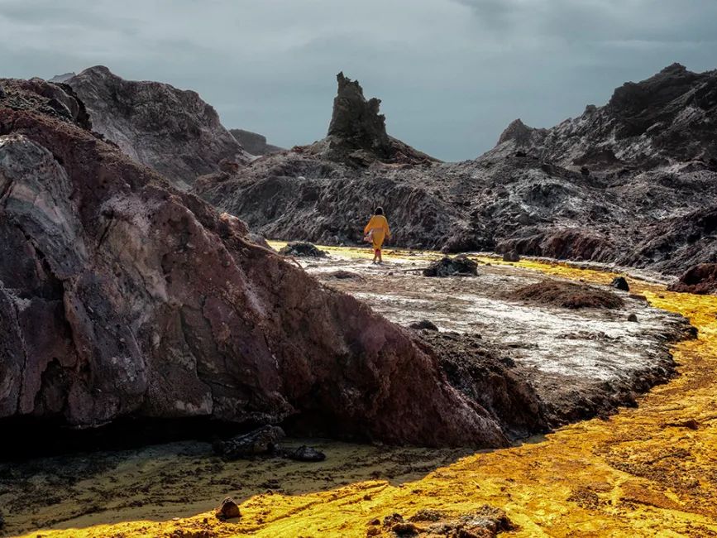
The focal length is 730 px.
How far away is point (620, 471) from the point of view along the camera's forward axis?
492cm

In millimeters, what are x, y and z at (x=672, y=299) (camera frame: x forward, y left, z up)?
(14372, -6221, -597)

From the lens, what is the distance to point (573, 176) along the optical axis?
33.6m

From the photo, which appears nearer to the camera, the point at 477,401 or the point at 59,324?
the point at 59,324

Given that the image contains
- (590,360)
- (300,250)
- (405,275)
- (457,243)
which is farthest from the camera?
(457,243)

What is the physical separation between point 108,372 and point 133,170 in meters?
1.71

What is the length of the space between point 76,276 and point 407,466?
8.41 ft

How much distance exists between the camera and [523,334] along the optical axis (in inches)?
360

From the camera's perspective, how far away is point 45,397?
4.53m

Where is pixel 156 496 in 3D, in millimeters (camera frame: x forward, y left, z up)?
(4213, 1161, -1306)

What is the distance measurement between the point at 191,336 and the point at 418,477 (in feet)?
6.05

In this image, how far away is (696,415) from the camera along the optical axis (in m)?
6.36

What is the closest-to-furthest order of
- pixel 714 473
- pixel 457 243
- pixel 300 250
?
pixel 714 473 < pixel 300 250 < pixel 457 243

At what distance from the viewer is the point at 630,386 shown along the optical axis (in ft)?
23.7

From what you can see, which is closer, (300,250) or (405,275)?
(405,275)

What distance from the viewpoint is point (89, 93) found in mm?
60238

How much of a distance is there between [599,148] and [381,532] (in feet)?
182

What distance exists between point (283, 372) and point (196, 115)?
2612 inches

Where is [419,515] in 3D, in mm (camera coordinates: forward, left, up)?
(3977, -334, -1342)

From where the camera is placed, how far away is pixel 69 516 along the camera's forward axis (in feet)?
12.7

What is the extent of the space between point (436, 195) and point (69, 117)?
2521cm

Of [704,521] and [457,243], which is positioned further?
[457,243]

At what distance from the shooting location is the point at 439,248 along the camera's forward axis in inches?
1093
